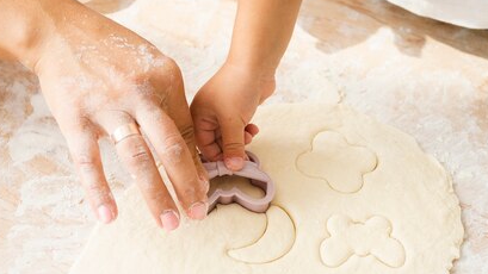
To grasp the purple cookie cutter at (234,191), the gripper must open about 5.0 centimetres.
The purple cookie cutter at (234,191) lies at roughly 84.3 centimetres from the camera.
